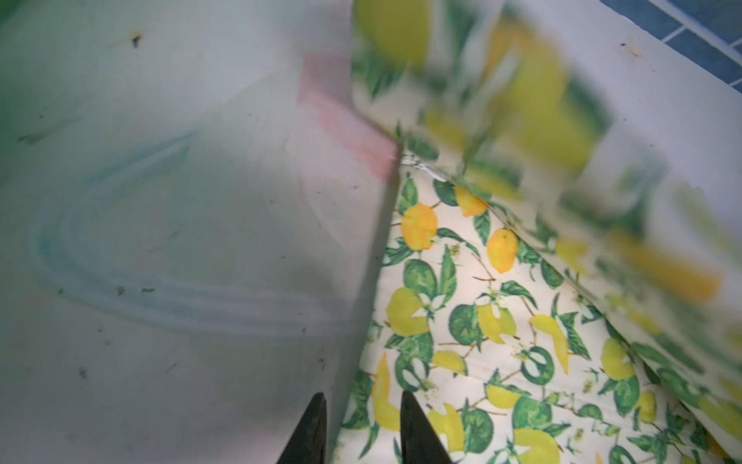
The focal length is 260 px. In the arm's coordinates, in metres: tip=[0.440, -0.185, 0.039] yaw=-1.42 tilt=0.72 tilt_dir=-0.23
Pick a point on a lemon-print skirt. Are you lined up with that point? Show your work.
Lemon-print skirt: at (557, 327)
Where the gripper would land if lowered straight down: (341, 383)
Offset right in the image ~ 0.127 m
Offset up in the image ~ 0.021 m
Image right, in the arm's axes = (cos(yaw), sin(yaw)) = (cos(-1.42), sin(-1.42)) = (0.150, -0.989)
Image up, in the arm's axes = (-sin(yaw), cos(yaw)) = (0.989, 0.150)
Move = offset right * image right + offset up * image up = 0.127 * (0.150, -0.989) + 0.021 * (0.989, 0.150) = (0.040, -0.122) m
Target = tip + move = (0.440, -0.185) + (0.040, -0.122) = (0.480, -0.307) m
Length of the move = sqrt(0.040**2 + (-0.122)**2) = 0.128 m
Lined up (within 0.02 m)? 0.128 >= 0.02, so no
